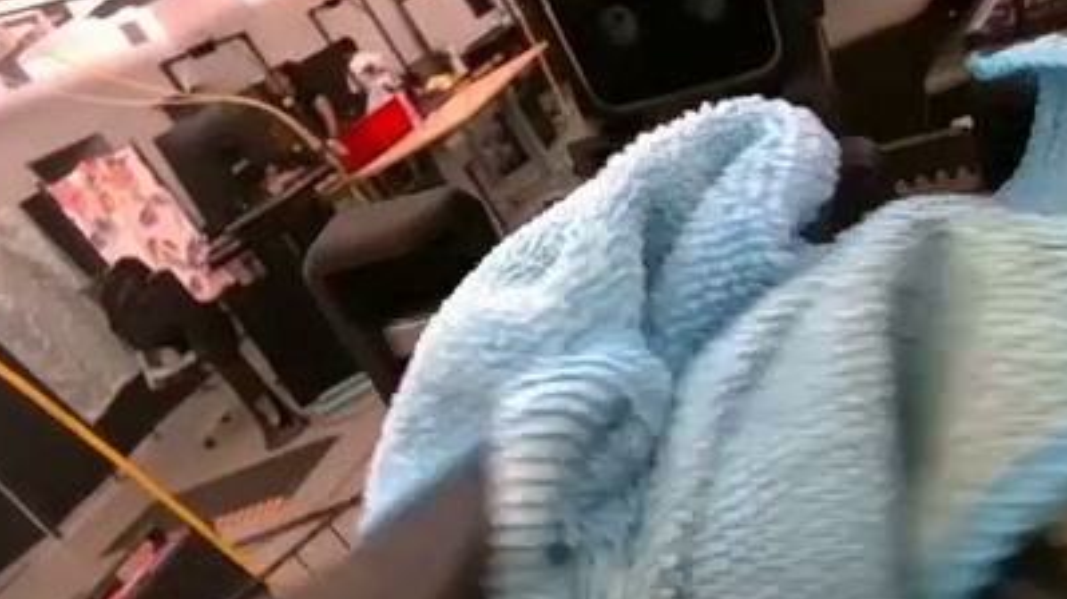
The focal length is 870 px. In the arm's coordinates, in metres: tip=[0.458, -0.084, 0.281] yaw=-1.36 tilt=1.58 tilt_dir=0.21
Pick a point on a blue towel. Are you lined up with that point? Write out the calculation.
Blue towel: at (787, 423)
Where the gripper would land if lowered straight down: (693, 477)
Offset right in the image ≈ 0.015 m
Offset up in the image ≈ -0.023 m (measured parallel to the ground, though from here the point appears above the landing spot)
Image right, in the arm's axes = (cos(yaw), sin(yaw)) = (cos(-1.36), sin(-1.36)) = (0.209, -0.978)
Image up, in the arm's axes = (-sin(yaw), cos(yaw)) = (0.978, 0.209)
Move = offset right × image right + offset up × image up = 0.015 × (0.209, -0.978) + (-0.023) × (0.978, 0.209) = (-0.019, -0.019) m
New position = tip + move = (0.458, -0.084) + (-0.019, -0.019) = (0.439, -0.103) m
Distance to move = √((-0.019)² + (-0.019)²) = 0.027 m
Lined up (within 0.02 m)? 0.027 ≥ 0.02, so no
